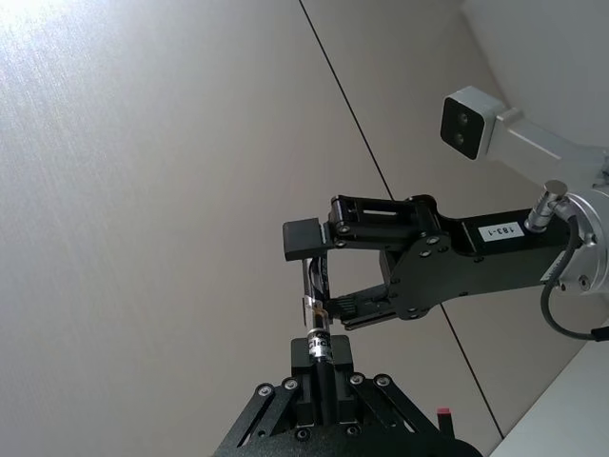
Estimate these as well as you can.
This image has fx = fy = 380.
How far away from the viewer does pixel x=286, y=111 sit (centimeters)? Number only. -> 50.8
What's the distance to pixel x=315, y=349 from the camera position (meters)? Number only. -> 0.161
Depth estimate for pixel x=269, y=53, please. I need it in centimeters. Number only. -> 52.3
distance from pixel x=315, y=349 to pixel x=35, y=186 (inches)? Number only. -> 13.0
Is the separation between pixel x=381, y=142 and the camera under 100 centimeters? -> yep
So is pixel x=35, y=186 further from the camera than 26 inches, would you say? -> nope
